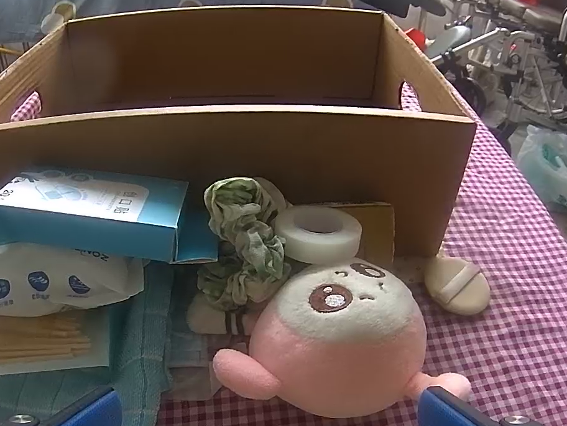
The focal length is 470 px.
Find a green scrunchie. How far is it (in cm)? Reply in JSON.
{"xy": [243, 236], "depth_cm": 23.1}
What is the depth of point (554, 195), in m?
1.093
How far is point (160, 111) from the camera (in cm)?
24.6
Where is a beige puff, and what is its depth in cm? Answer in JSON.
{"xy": [457, 286], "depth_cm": 30.3}
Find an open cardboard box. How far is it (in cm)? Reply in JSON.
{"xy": [212, 149], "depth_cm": 26.2}
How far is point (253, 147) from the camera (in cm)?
26.2
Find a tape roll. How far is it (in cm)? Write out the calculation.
Pixel: (321, 231)
Edge pixels: (277, 234), (361, 234)
Span in pixels = 361 - 277 = 84 px
Actual span ≈ 4.4 cm
Depth = focal length × actual span / span in pixels = 470 × 4.4 / 84 = 24.6 cm
